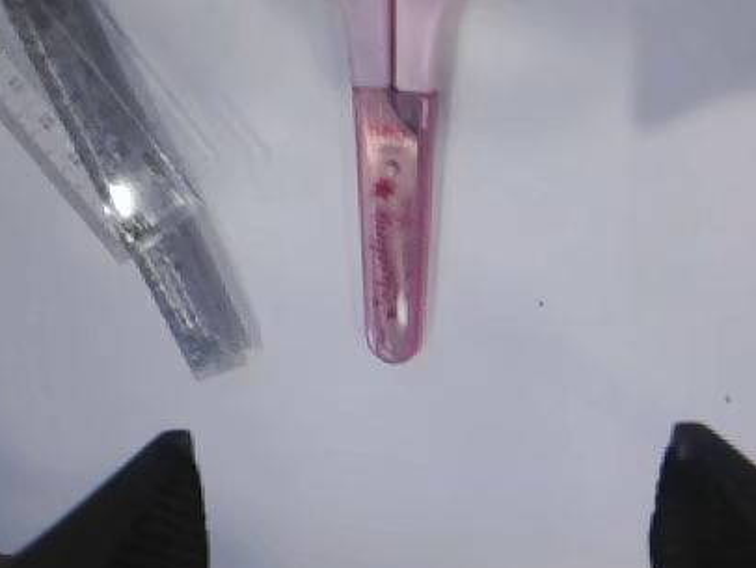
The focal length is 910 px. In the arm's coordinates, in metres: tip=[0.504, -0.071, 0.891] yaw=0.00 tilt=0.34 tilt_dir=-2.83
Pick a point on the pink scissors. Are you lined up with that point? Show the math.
Pink scissors: at (397, 129)
Where the gripper would land: (553, 169)
Offset right in the picture ≈ -0.034 m
Offset up in the picture ≈ 0.007 m
Picture right, in the arm's axes = (cos(yaw), sin(yaw)) = (cos(0.00), sin(0.00)) = (1.000, 0.000)
Picture up, in the arm's axes = (-sin(yaw), cos(yaw)) = (0.000, 1.000)
Move = offset right · picture right + offset up · picture up = -0.034 · (1.000, 0.000) + 0.007 · (0.000, 1.000) = (-0.034, 0.007) m
Goal = tip + move = (0.504, -0.071) + (-0.034, 0.007) = (0.470, -0.064) m
Distance to move = √((-0.034)² + 0.007²) = 0.035 m
Lined up (within 0.02 m)? 0.035 ≥ 0.02, so no
